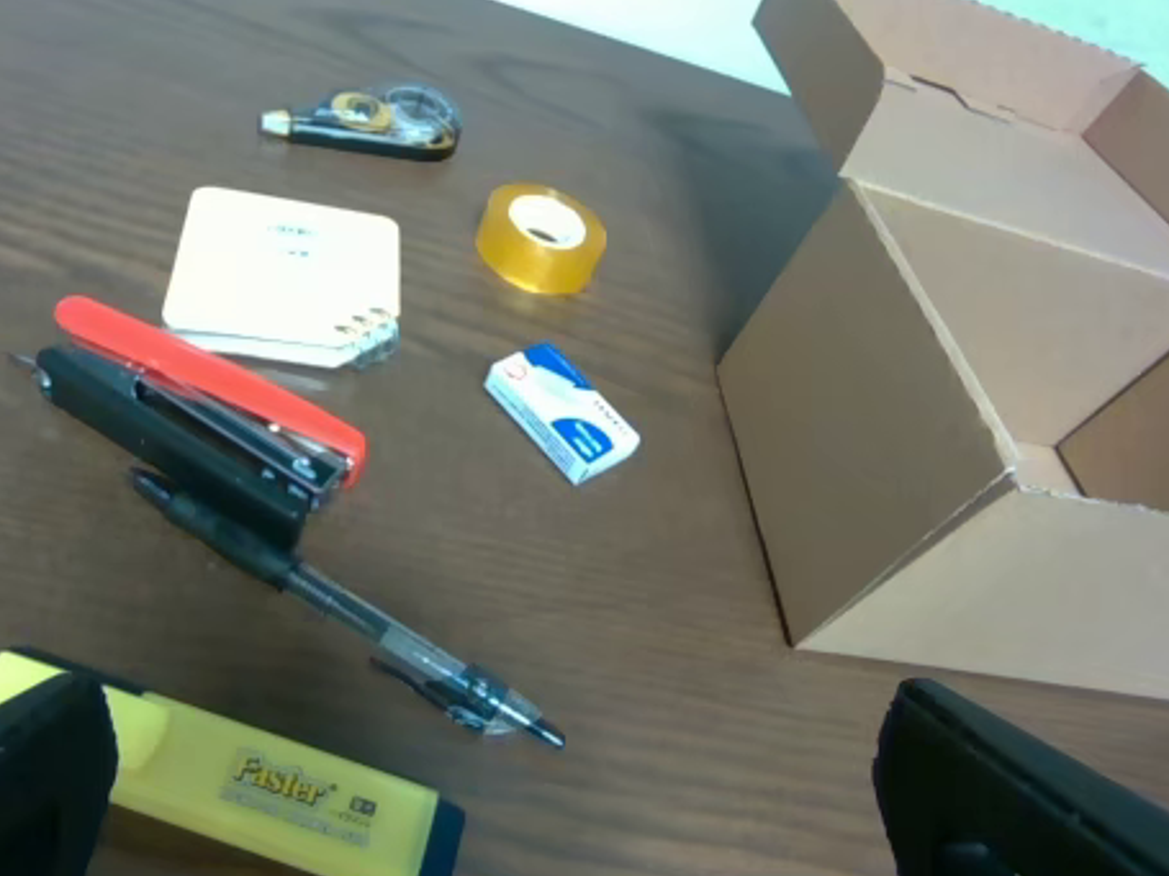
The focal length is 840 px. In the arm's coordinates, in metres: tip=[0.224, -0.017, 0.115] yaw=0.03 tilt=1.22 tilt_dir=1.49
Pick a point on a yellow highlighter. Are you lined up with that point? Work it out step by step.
Yellow highlighter: pixel (245, 787)
Going straight down, the gripper lands: below the picture
Offset right in the picture ≈ -0.021 m
Offset up in the picture ≈ 0.028 m
Picture right, in the arm's axes = (cos(yaw), sin(yaw)) = (cos(0.03), sin(0.03)) = (1.000, 0.030)
Picture up, in the arm's axes = (-sin(yaw), cos(yaw)) = (-0.030, 1.000)
Move = offset right * picture right + offset up * picture up = -0.021 * (1.000, 0.030) + 0.028 * (-0.030, 1.000) = (-0.022, 0.027) m
Target = tip + move = (0.224, -0.017) + (-0.022, 0.027) = (0.202, 0.010) m
Length of the move = sqrt((-0.022)^2 + 0.027^2) = 0.035 m
Lined up (within 0.02 m)? 0.035 >= 0.02, so no
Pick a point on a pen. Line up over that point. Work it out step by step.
Pen: pixel (474, 697)
Going straight down, the gripper lands: below the picture
Offset right in the picture ≈ 0.034 m
Offset up in the picture ≈ 0.060 m
Picture right, in the arm's axes = (cos(yaw), sin(yaw)) = (cos(0.03), sin(0.03)) = (1.000, 0.030)
Picture up, in the arm's axes = (-sin(yaw), cos(yaw)) = (-0.030, 1.000)
Move = offset right * picture right + offset up * picture up = 0.034 * (1.000, 0.030) + 0.060 * (-0.030, 1.000) = (0.032, 0.061) m
Target = tip + move = (0.224, -0.017) + (0.032, 0.061) = (0.256, 0.044) m
Length of the move = sqrt(0.032^2 + 0.061^2) = 0.069 m
Lined up before the move (within 0.02 m)? 0.069 >= 0.02, so no
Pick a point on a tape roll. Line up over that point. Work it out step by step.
Tape roll: pixel (543, 237)
Going straight down, the gripper lands: below the picture
Offset right in the picture ≈ 0.056 m
Offset up in the picture ≈ 0.263 m
Picture right, in the arm's axes = (cos(yaw), sin(yaw)) = (cos(0.03), sin(0.03)) = (1.000, 0.030)
Picture up, in the arm's axes = (-sin(yaw), cos(yaw)) = (-0.030, 1.000)
Move = offset right * picture right + offset up * picture up = 0.056 * (1.000, 0.030) + 0.263 * (-0.030, 1.000) = (0.048, 0.265) m
Target = tip + move = (0.224, -0.017) + (0.048, 0.265) = (0.272, 0.248) m
Length of the move = sqrt(0.048^2 + 0.265^2) = 0.269 m
Lined up before the move (within 0.02 m)? 0.269 >= 0.02, so no
